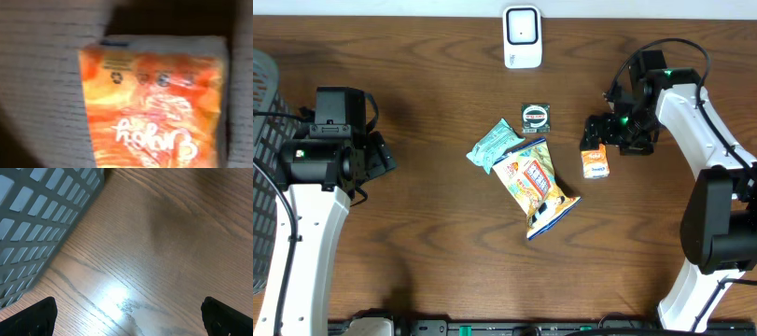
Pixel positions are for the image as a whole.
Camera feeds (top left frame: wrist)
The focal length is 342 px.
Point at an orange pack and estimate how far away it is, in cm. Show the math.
Position in the image: (154, 125)
Edge pixels: (89, 127), (219, 128)
Apparent size = sqrt((219 - 89)^2 + (128 - 127)^2) = 130 px
Actual size: about 5.0 cm
Depth = focal length * actual size / apparent size = 342 * 5.0 / 130 = 13.2 cm
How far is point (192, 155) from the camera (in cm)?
12.6
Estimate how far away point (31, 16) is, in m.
0.155
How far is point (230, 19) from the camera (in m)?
0.130
